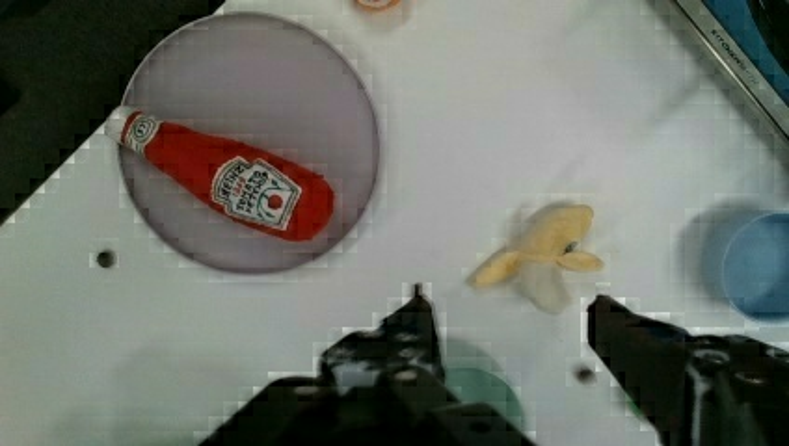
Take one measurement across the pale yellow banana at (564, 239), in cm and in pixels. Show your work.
Real size ≈ 11.0 cm
Edge pixels: (516, 291), (593, 210)
Apparent size = √((593 − 516)² + (291 − 210)²) = 112 px
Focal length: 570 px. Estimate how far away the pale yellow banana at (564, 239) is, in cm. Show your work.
Distance = focal length × real size / apparent size = 570 × 11.0 / 112 = 56.0 cm
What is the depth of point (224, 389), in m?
0.56
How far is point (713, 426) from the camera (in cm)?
11.7
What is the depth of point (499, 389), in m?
0.57
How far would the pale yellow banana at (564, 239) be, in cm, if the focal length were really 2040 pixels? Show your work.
Distance = focal length × real size / apparent size = 2040 × 11.0 / 112 = 200.4 cm
